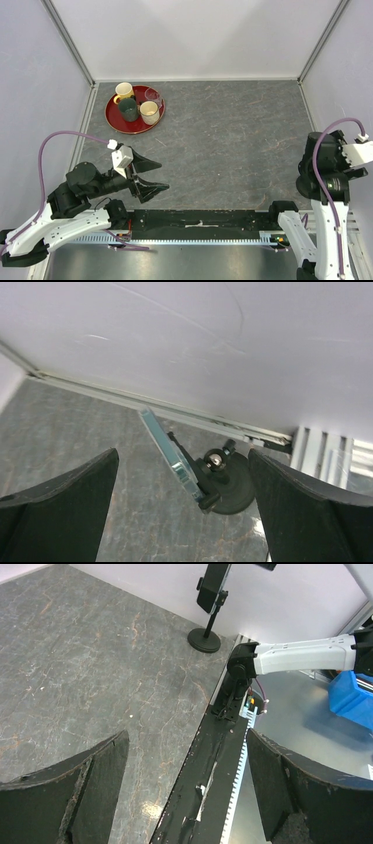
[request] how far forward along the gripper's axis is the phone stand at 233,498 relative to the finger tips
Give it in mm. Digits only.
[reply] 69
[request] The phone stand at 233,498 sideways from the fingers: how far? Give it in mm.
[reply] 83 right
